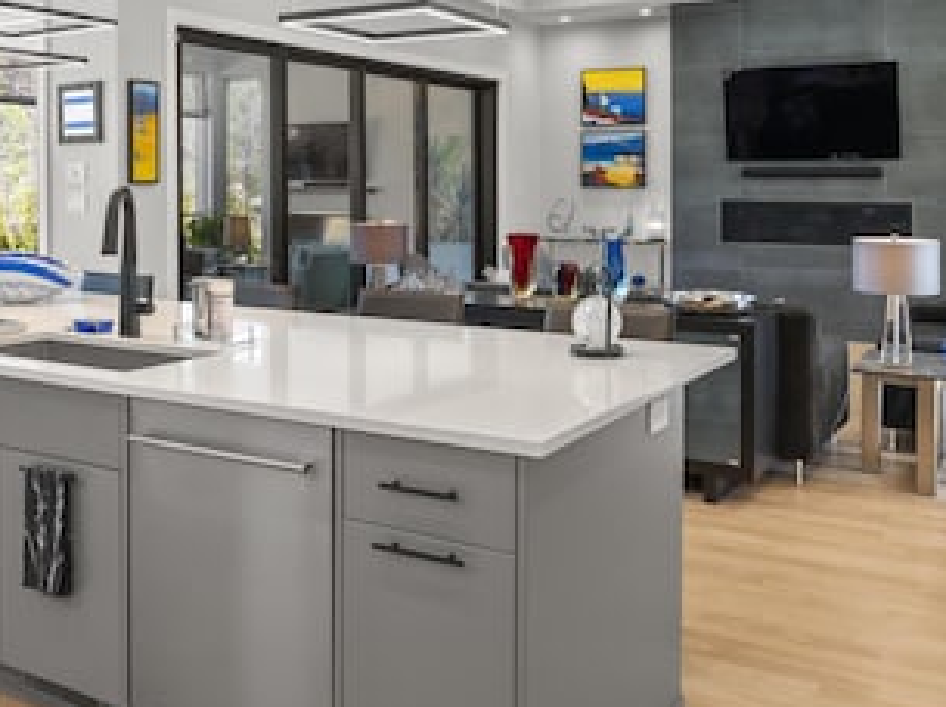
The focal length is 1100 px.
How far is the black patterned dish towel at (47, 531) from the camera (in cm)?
265.0
